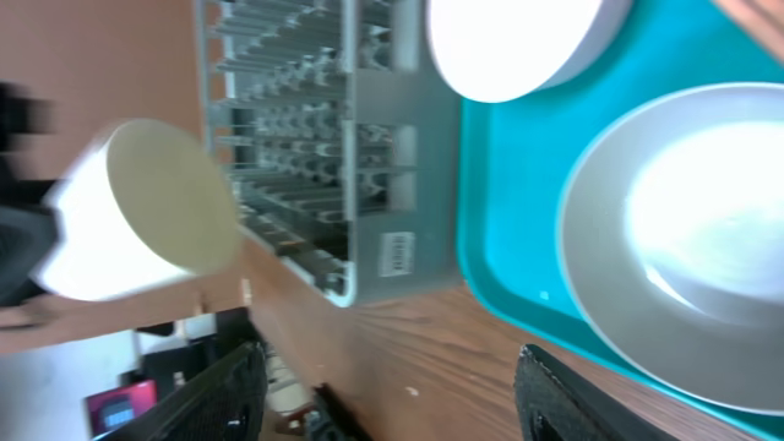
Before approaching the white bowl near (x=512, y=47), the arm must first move 69 millimetres to the right and 67 millimetres up.
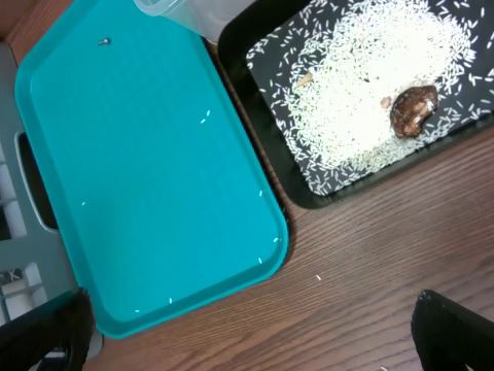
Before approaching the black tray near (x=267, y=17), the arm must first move 13 millimetres to the right and 84 millimetres up.
